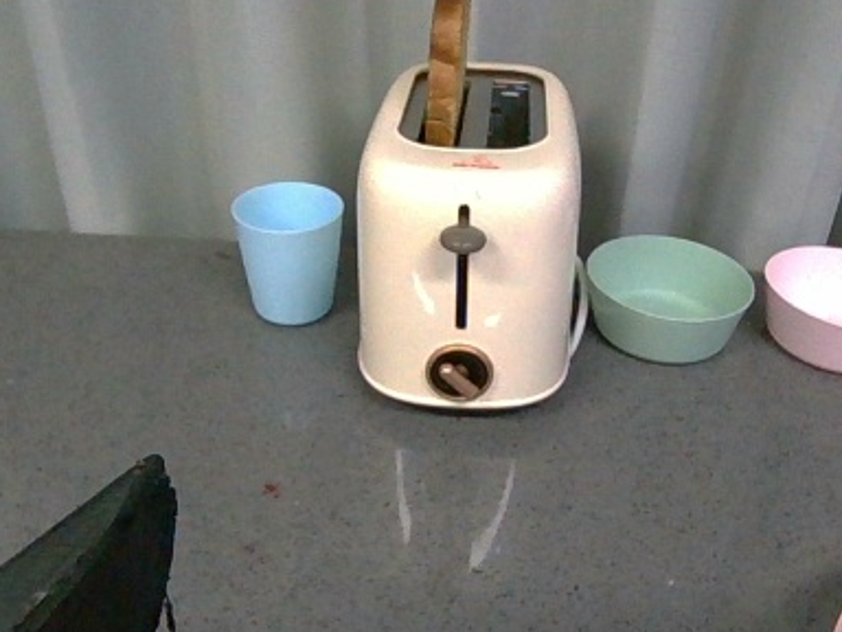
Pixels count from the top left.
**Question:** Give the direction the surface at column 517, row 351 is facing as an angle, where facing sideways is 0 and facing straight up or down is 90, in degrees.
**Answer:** 2 degrees

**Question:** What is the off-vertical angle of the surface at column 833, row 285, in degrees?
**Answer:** 40 degrees

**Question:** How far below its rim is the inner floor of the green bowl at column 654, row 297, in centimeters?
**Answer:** 3.8 cm

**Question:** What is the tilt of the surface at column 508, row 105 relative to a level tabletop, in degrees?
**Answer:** 5 degrees

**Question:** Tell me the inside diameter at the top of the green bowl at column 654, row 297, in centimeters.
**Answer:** 11.7 cm

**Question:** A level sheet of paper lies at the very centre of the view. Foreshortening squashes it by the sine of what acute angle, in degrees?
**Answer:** 32 degrees

